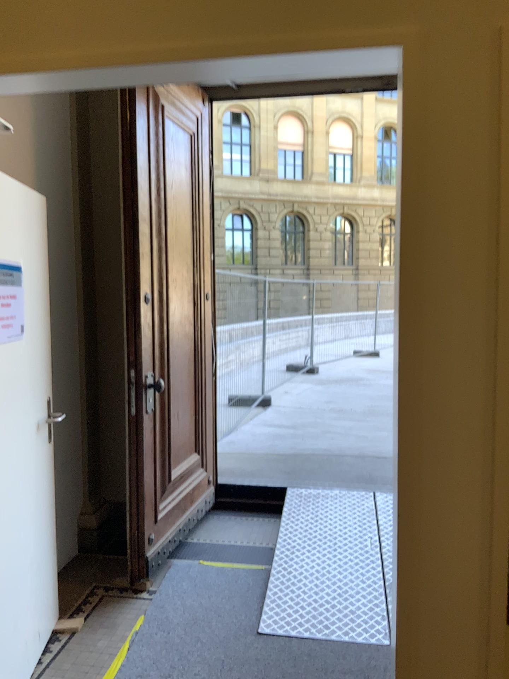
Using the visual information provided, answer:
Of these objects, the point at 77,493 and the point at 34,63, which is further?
the point at 77,493

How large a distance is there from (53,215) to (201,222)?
88 cm

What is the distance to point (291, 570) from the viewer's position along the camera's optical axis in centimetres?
306

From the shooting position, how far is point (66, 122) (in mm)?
3355

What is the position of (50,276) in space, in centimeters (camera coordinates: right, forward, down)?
(-110, 311, -30)

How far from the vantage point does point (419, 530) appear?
107 cm

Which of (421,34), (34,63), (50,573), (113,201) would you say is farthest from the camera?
(113,201)

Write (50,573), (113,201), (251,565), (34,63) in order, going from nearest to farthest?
(34,63) < (50,573) < (251,565) < (113,201)

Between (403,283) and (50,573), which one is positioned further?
(50,573)

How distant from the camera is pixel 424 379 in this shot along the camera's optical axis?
3.46 ft

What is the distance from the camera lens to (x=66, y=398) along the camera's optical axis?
10.8 feet

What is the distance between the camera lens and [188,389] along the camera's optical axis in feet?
11.7

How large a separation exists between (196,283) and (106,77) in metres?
2.38

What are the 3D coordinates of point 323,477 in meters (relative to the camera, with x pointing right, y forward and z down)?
(0.53, 4.32, 1.10)

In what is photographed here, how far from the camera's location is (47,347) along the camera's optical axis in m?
3.01

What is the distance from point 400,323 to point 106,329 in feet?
9.29

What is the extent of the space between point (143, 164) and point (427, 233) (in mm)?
2131

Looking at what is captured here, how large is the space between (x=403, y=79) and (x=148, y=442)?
7.77 feet

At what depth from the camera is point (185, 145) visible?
11.2 ft

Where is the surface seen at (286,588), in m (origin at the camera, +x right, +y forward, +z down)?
(0.17, 2.90, 1.30)

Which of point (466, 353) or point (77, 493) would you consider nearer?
point (466, 353)

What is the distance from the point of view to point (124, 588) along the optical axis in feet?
9.72

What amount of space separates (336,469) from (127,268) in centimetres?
245
